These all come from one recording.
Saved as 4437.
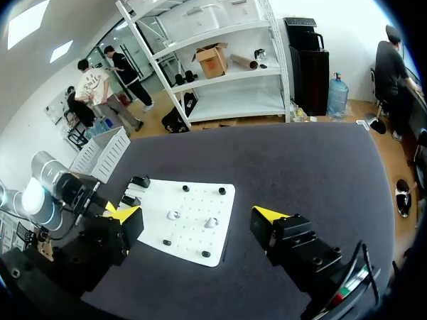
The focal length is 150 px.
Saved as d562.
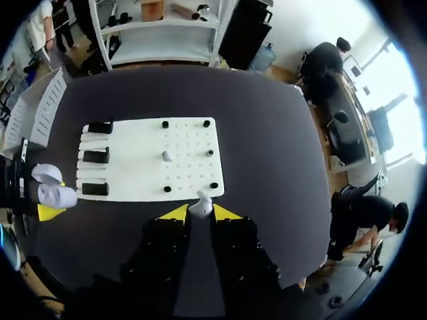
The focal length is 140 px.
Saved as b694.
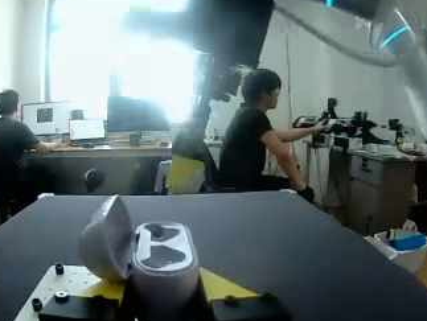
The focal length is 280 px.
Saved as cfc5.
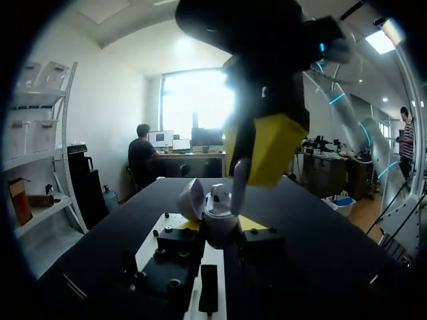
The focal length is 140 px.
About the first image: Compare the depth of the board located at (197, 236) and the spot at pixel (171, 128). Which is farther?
spot at pixel (171, 128)
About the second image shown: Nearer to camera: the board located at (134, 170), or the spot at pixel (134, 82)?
board located at (134, 170)
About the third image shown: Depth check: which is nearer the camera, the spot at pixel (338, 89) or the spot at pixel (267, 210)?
spot at pixel (267, 210)
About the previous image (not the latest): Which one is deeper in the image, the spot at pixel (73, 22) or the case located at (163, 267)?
spot at pixel (73, 22)
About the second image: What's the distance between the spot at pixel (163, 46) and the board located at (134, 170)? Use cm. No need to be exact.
158
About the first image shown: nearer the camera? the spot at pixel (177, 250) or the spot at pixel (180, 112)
spot at pixel (177, 250)
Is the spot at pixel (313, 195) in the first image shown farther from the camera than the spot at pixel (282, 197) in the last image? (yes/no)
no
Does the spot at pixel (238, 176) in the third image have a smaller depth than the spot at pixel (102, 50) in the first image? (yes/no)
yes
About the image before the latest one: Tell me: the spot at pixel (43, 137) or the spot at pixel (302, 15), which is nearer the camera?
spot at pixel (43, 137)
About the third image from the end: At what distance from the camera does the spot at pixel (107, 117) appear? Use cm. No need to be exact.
25
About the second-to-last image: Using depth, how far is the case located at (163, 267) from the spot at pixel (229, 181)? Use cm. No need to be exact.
142
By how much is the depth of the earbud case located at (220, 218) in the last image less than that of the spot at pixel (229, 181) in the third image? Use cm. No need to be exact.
142
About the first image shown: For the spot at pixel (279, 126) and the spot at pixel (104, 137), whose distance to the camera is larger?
spot at pixel (104, 137)
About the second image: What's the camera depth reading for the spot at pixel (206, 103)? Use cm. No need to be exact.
30
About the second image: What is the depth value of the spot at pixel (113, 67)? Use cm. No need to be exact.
109
